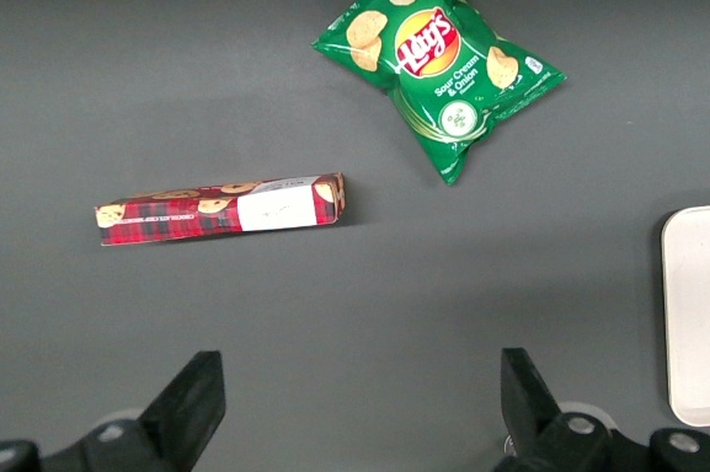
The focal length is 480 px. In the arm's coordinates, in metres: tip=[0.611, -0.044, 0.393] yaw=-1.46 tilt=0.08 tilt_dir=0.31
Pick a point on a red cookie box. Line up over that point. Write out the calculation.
Red cookie box: at (311, 200)
Spot straight below the gripper: (386, 214)
Offset right in the picture ≈ -0.071 m
Offset up in the picture ≈ 0.024 m
Picture right, in the arm's axes = (cos(yaw), sin(yaw)) = (cos(-1.46), sin(-1.46)) = (0.111, -0.994)
Picture up, in the arm's axes = (-sin(yaw), cos(yaw)) = (0.994, 0.111)
Move = offset right × picture right + offset up × picture up = -0.071 × (0.111, -0.994) + 0.024 × (0.994, 0.111) = (0.016, 0.073) m
Goal = tip + move = (0.611, -0.044) + (0.016, 0.073) = (0.627, 0.029) m
Distance to move = √(0.016² + 0.073²) = 0.075 m
Lined up before the move (within 0.02 m)? 0.075 ≥ 0.02, so no
